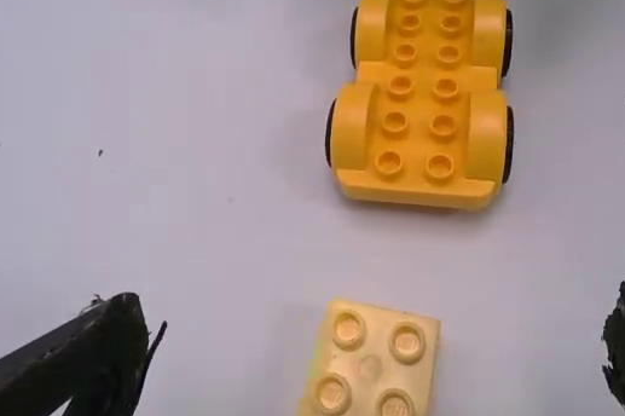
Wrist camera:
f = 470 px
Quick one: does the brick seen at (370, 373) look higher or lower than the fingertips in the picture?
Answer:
lower
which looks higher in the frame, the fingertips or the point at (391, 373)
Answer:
the fingertips
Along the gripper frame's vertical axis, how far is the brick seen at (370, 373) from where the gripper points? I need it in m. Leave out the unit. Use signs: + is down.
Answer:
0.033
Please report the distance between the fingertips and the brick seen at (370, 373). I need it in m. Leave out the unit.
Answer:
0.035
